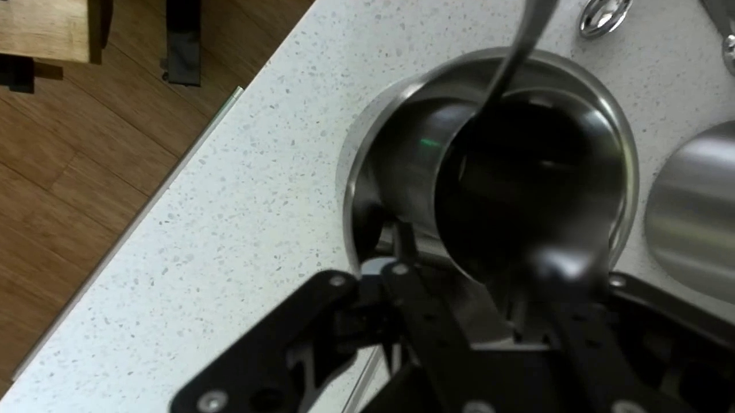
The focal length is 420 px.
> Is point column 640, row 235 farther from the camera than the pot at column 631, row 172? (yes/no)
Yes.
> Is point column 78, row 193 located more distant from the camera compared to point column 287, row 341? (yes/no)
Yes.
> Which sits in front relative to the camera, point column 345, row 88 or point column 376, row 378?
Point column 345, row 88.
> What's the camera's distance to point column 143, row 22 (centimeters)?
104.0 cm.
